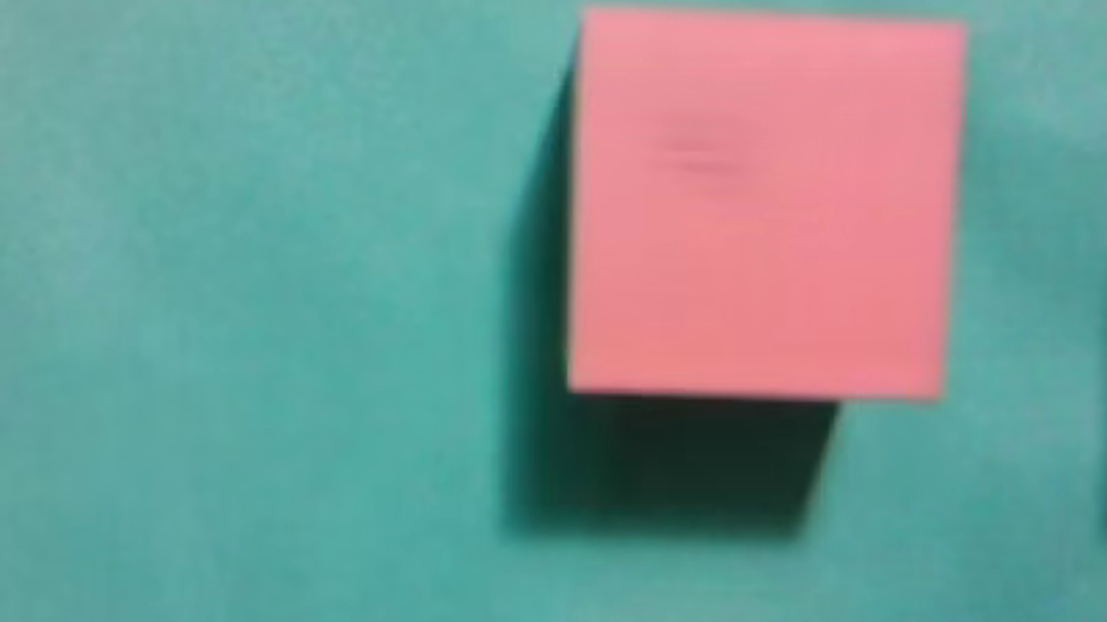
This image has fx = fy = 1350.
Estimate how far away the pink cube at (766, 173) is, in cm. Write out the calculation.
Physical size ≈ 3.0 cm
Edge pixels: (757, 393), (773, 16)
Size in the image = √((773 - 757)² + (393 - 16)²) = 377 px
Depth = focal length × physical size / size in the image = 1350 × 3.0 / 377 = 10.7 cm
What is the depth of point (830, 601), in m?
0.141
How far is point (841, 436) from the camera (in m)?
0.139
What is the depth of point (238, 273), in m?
0.135
